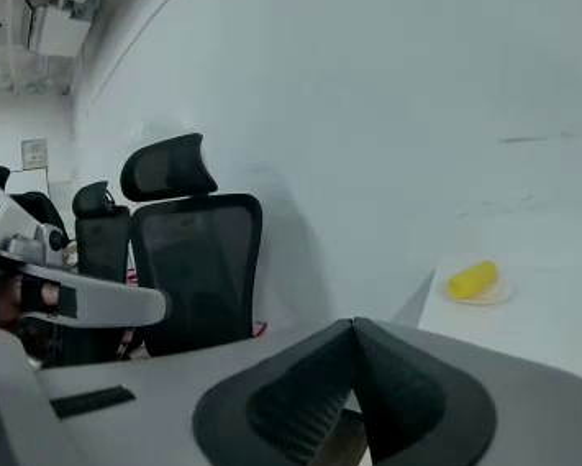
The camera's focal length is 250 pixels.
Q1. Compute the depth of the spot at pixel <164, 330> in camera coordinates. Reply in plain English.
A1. Somewhere near 85.8 centimetres.

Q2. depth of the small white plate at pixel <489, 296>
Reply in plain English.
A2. Roughly 40.4 centimetres.

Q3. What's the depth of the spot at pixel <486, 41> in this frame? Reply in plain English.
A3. Approximately 33.6 centimetres.

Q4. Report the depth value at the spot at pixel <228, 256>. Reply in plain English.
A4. Estimated at 77.0 centimetres.

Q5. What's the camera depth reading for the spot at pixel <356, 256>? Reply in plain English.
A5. Somewhere near 72.5 centimetres.

